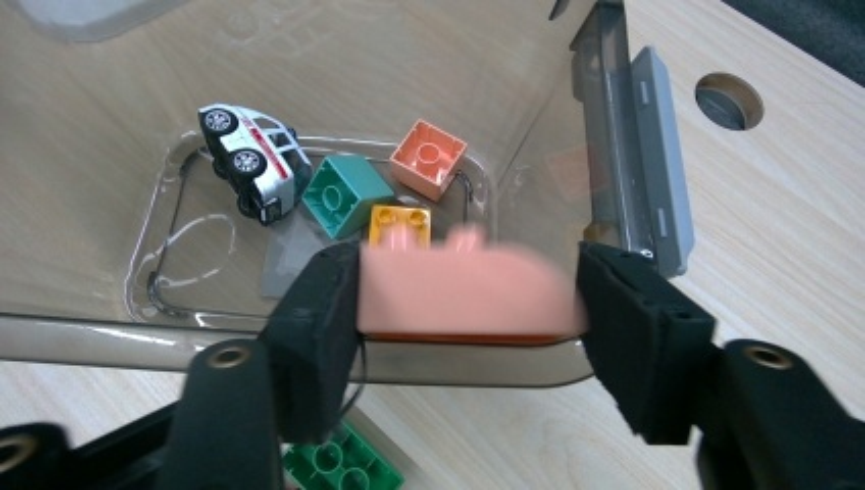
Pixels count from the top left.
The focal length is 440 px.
depth to the pink brick located at (464, 292) (cm):
9.0
greater camera distance (the orange brick located at (429, 156), the toy car located at (249, 158)):
orange brick
line length the toy car located at (249, 158) to the pink brick located at (464, 292) (cm):
16.3
the green brick located at (345, 192) width, estimated (cm):
4.2
